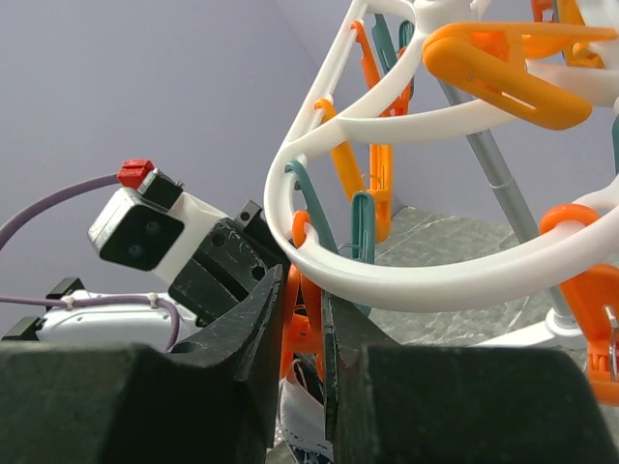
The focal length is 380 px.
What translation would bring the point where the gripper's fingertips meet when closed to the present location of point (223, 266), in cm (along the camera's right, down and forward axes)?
(-4.9, 0.3, 7.3)

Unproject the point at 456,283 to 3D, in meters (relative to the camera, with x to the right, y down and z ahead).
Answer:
(0.034, 0.013, 0.093)

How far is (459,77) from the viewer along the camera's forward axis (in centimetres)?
11.6

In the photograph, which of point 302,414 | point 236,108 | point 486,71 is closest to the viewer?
point 486,71

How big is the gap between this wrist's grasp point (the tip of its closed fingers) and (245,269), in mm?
78

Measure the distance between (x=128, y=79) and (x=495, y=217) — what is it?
2.523 feet

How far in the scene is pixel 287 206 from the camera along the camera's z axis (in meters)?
0.137

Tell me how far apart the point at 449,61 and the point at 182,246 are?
19.2 centimetres

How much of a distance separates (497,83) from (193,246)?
19.8 cm

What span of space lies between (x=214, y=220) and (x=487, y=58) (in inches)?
7.41

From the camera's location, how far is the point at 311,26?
796 millimetres

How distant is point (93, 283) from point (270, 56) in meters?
0.607

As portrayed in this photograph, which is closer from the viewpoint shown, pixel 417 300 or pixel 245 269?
pixel 417 300

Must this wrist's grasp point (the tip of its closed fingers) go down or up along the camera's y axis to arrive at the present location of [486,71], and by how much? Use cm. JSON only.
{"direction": "up", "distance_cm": 6.6}

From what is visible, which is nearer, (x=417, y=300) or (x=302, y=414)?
(x=417, y=300)

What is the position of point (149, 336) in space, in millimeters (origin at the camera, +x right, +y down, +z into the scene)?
(-158, 100, 355)

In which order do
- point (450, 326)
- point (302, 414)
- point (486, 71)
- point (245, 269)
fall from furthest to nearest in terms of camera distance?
point (450, 326)
point (245, 269)
point (302, 414)
point (486, 71)

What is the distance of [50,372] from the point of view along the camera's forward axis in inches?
1.29

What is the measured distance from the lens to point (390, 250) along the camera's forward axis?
89.5 centimetres

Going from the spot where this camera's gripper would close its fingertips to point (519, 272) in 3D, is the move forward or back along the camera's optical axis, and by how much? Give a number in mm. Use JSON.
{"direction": "back", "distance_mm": 59}

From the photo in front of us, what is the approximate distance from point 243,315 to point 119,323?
320 millimetres

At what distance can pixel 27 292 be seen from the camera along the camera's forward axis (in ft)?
2.320

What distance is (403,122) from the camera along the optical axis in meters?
0.141

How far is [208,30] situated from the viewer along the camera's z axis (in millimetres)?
777

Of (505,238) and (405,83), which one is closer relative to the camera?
(405,83)

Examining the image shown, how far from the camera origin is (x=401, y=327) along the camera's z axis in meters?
0.682

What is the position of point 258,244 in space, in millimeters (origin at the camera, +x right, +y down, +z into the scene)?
(-36, 9, 237)
